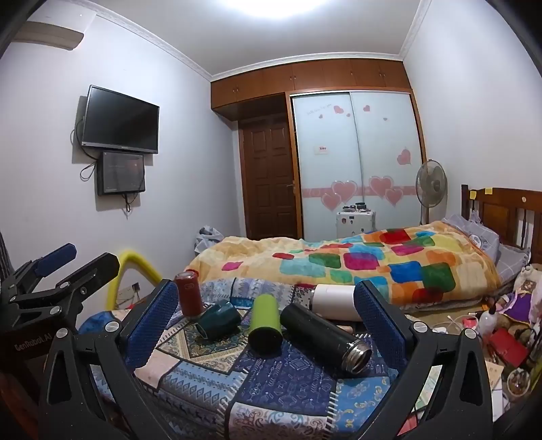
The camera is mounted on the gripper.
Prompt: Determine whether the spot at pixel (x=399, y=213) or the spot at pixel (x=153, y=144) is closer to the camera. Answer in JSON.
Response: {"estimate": "spot at pixel (x=153, y=144)"}

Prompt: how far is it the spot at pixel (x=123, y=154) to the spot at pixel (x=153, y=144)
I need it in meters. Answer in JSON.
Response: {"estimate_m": 0.33}

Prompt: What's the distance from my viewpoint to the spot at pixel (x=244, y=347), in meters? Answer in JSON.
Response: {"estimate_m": 0.37}

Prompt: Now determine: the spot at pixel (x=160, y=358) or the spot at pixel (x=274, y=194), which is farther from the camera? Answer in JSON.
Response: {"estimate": "spot at pixel (x=274, y=194)"}

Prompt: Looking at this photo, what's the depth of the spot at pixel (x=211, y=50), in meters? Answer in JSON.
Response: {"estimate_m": 1.68}

